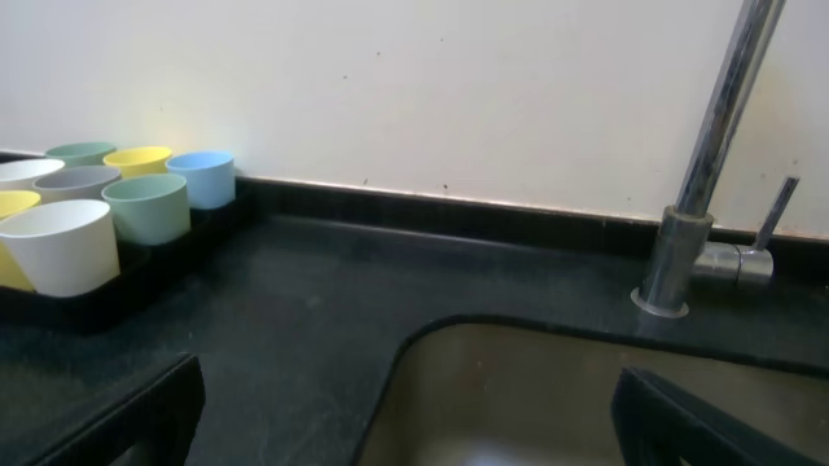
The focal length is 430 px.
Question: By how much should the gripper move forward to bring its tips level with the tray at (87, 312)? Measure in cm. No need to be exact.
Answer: 19 cm

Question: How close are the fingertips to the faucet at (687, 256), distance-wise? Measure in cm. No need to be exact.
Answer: 34 cm

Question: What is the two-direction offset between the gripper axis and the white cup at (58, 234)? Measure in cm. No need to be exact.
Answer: 28 cm to the left and 8 cm down

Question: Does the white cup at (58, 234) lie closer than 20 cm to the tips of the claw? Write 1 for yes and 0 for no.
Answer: 0

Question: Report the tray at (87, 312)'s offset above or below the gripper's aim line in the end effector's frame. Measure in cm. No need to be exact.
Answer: 14 cm down

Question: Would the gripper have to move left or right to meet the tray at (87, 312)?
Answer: Left

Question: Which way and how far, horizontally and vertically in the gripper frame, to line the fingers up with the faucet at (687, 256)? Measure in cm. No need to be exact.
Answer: 23 cm to the right and 11 cm down

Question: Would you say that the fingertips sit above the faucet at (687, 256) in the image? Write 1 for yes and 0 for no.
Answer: 0

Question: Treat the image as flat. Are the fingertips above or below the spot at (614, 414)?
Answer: Above

